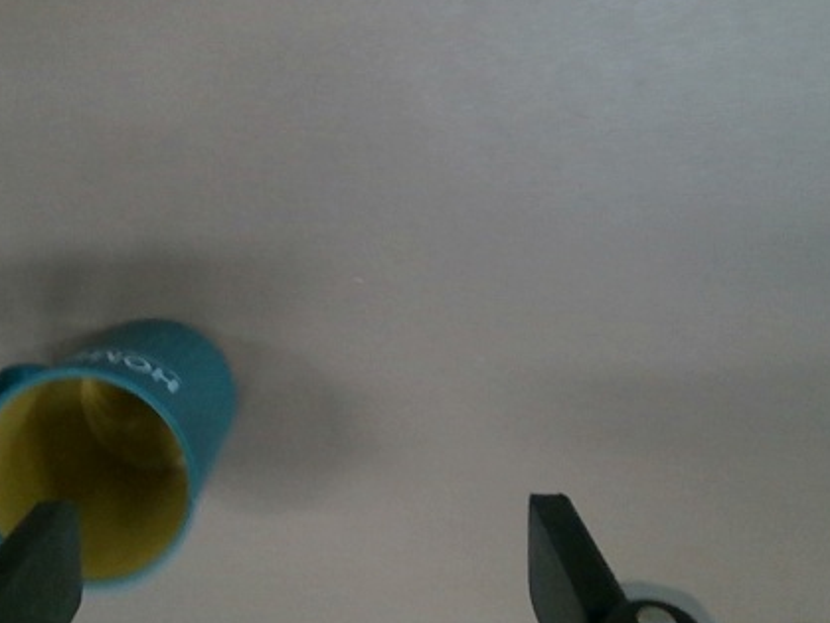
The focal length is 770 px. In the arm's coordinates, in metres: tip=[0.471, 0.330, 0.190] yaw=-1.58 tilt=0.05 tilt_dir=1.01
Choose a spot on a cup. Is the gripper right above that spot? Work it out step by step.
Cup: pixel (115, 430)
Where the gripper would land: (342, 326)
Error right in the picture: about -0.102 m
Error up in the picture: about -0.044 m
Picture right, in the arm's axes = (cos(yaw), sin(yaw)) = (cos(-1.58), sin(-1.58)) = (-0.009, -1.000)
Picture up, in the arm's axes = (-sin(yaw), cos(yaw)) = (1.000, -0.009)
Move = error right * picture right + error up * picture up = -0.102 * (-0.009, -1.000) + (-0.044) * (1.000, -0.009) = (-0.043, 0.102) m
New position = tip + move = (0.471, 0.330) + (-0.043, 0.102) = (0.428, 0.432) m
Length of the move = sqrt((-0.043)^2 + 0.102^2) = 0.111 m
Lined up (within 0.02 m)? 0.111 >= 0.02, so no
